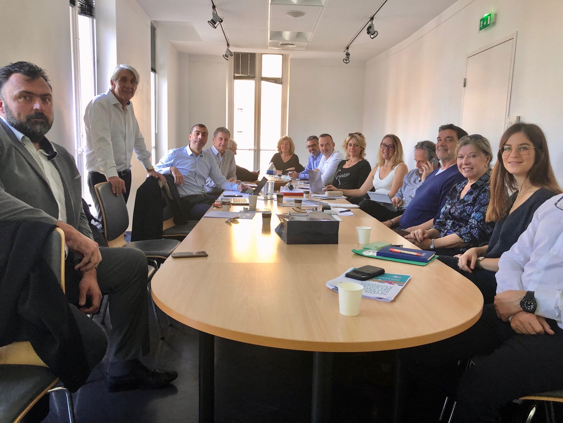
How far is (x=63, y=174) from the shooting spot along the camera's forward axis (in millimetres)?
1976

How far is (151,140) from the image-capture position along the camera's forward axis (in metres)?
7.23

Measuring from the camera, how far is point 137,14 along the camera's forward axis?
581 centimetres

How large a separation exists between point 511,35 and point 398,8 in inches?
70.9

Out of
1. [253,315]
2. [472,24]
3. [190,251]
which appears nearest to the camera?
[253,315]

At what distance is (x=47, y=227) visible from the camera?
4.23 ft

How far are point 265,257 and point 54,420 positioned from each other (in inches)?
45.0

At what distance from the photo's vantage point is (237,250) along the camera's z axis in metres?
1.84

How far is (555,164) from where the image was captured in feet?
12.1

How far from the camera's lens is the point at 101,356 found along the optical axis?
1381 mm

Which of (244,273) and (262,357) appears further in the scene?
(262,357)

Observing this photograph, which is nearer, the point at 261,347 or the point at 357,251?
the point at 357,251

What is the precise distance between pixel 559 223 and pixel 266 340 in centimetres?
120

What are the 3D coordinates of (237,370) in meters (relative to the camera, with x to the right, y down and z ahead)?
(-0.24, 0.86, 2.19)

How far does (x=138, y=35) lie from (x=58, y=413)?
550cm

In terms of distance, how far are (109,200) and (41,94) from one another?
0.87 metres

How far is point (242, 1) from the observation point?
5395mm

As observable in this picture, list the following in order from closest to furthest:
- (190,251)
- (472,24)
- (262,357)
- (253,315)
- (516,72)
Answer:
(253,315) → (190,251) → (262,357) → (516,72) → (472,24)

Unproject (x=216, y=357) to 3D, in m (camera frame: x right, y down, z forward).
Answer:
(-0.37, 0.83, 2.32)

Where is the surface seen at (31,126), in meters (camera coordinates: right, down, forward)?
(-1.18, -0.40, 1.91)

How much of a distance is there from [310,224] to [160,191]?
65.7 inches

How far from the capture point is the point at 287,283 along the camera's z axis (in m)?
1.42

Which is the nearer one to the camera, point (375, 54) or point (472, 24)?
point (472, 24)
